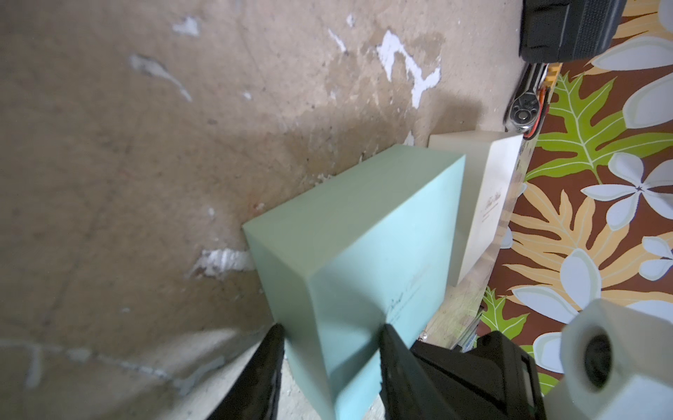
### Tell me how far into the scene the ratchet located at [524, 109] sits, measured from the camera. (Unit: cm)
25.7

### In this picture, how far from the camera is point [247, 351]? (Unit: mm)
94

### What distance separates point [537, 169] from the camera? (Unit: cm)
56.4

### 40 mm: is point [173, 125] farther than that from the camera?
yes

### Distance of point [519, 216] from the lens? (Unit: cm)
58.1

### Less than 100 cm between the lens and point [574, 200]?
yes

